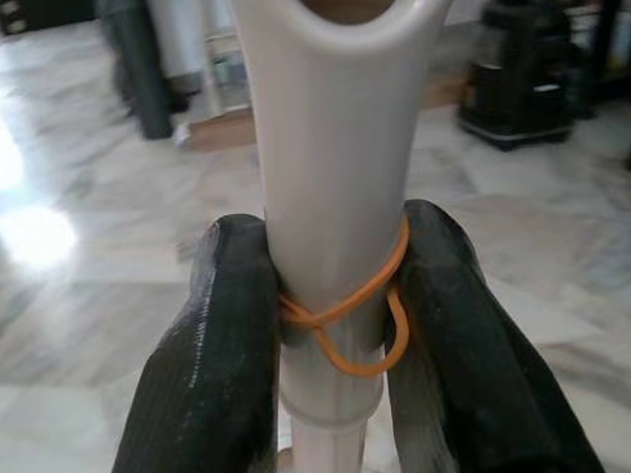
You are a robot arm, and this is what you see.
Which object, the point at (80, 369) or the point at (330, 436), has more distance to the camera?
=> The point at (80, 369) is deeper.
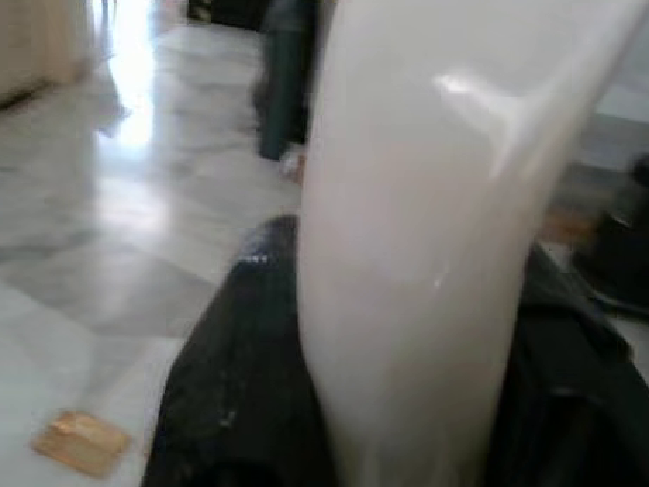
Which object, the point at (317, 356) or the point at (103, 380), has more distance to the camera?
=> The point at (103, 380) is deeper.
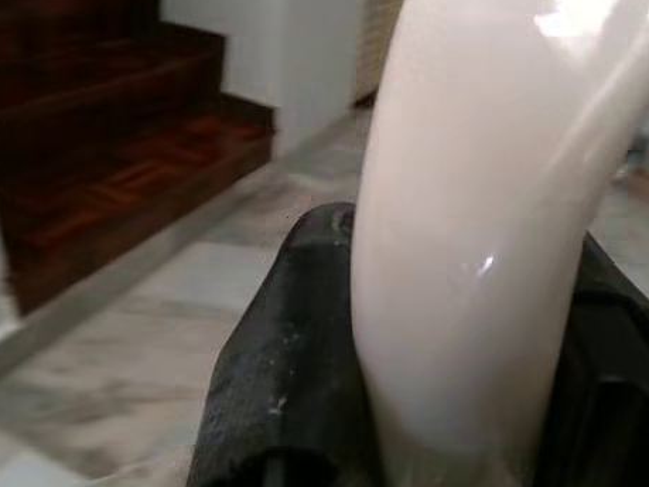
Which object, the point at (385, 453) or the point at (17, 303), has more distance to the camera?
=> The point at (17, 303) is deeper.
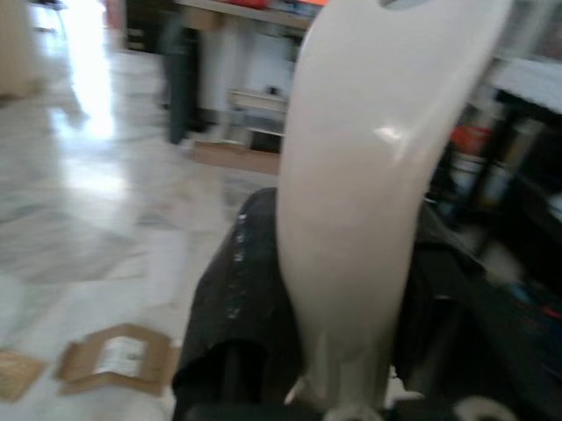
Which object, the cream dustpan handle near (352, 175) or the point at (25, 279), has more distance to the camera?
=> The point at (25, 279) is deeper.
